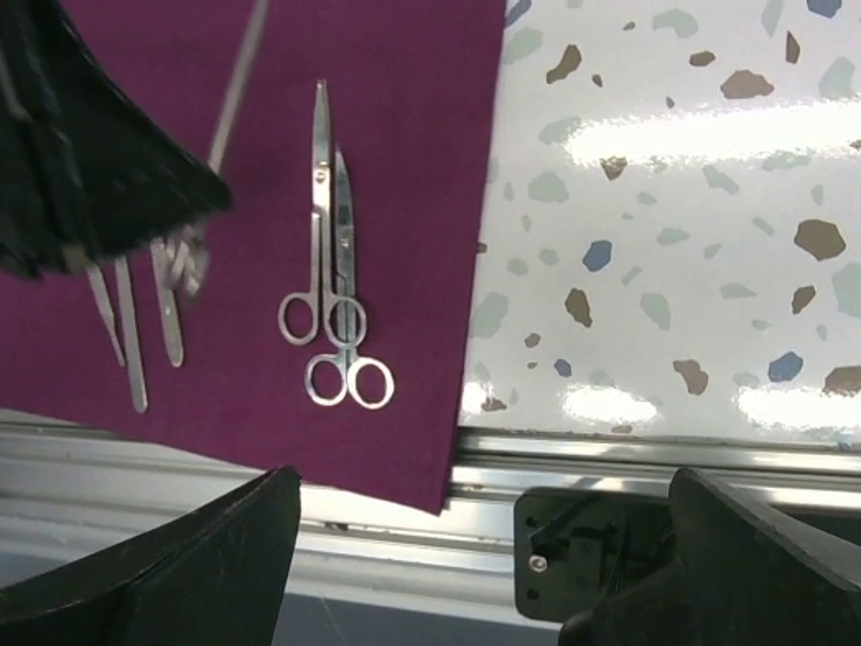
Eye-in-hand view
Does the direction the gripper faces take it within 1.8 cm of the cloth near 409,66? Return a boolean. False
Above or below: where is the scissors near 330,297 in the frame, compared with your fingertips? Above
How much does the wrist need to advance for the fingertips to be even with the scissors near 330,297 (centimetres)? 18.5
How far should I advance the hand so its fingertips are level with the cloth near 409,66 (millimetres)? 247
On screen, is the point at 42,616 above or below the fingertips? Below
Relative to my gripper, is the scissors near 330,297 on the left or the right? left
